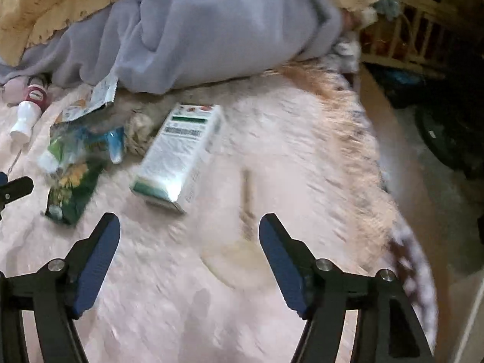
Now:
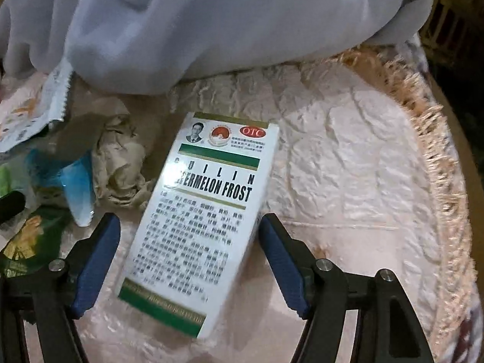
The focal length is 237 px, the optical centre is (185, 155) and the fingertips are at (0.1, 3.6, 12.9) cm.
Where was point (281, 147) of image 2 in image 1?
[226, 119]
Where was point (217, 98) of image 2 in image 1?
[197, 98]
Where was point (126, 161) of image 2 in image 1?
[144, 124]
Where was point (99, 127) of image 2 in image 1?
[129, 111]
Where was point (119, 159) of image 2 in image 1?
[140, 123]
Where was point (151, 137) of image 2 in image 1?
[156, 115]
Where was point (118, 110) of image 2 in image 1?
[140, 101]
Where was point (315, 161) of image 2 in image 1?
[245, 125]
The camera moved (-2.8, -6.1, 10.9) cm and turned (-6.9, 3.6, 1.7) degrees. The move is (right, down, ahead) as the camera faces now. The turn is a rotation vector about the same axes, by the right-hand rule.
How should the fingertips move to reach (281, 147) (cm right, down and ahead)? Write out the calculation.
Match in image 1: (226, 119)
Lens distortion: small
With the camera's turn undone = (226, 119) rotated by (6.9, -3.6, -1.7) degrees = (210, 89)
Parallax in x = 210 − 281 = -71 px
Pixels from centre = 210 − 185 = 25 px
Depth = (focal length × move right − pixels from centre × move ahead) ÷ parallax = (237 × (-2.8) − 25 × 10.9) ÷ (-71) = (-663.6 − 272.5) ÷ (-71) = -936.1 ÷ (-71) = 13.2 cm
Right of the camera ≈ 5.6 cm
Down from the camera ≈ -0.5 cm
From the fingertips = (right, down, depth) − fingertips = (5.6, -0.5, 13.2) − (0.1, 3.6, 12.9) = (5.5, -4.1, 0.3) cm
If I closed now, would that point be between the fingertips? no
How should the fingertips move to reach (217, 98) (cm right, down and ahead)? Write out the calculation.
Match in image 1: (197, 98)
Lens distortion: small
With the camera's turn undone = (197, 98) rotated by (6.9, -3.6, -1.7) degrees = (180, 67)
Parallax in x = 180 − 217 = -37 px
Pixels from centre = 180 − 185 = -5 px
Depth = (focal length × move right − pixels from centre × move ahead) ÷ parallax = (237 × (-2.8) − (-5) × 10.9) ÷ (-37) = (-663.6 − (-54.5)) ÷ (-37) = -609.1 ÷ (-37) = 16.5 cm
Right of the camera ≈ 2.3 cm
Down from the camera ≈ -4.1 cm
From the fingertips = (right, down, depth) − fingertips = (2.3, -4.1, 16.5) − (0.1, 3.6, 12.9) = (2.2, -7.7, 3.6) cm
If I closed now, would that point be between the fingertips? no
